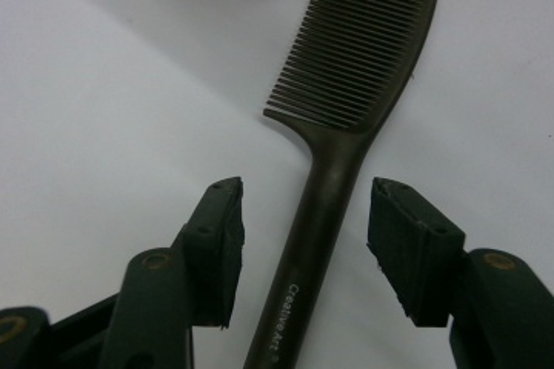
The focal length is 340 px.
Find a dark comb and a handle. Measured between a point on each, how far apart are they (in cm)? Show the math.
Dark comb: at (351, 54), depth ~ 13.8 cm
Handle: at (339, 149), depth ~ 13.0 cm
Gap across the image ~ 4.1 cm
Depth gap = 13.8 - 13.0 = 0.8 cm
Distance = sqrt(gap across the image**2 + depth gap**2) = sqrt(4.1**2 + 0.8**2) = 4.2 cm
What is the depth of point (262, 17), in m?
0.14
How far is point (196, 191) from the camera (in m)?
0.14
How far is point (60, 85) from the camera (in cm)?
14.2
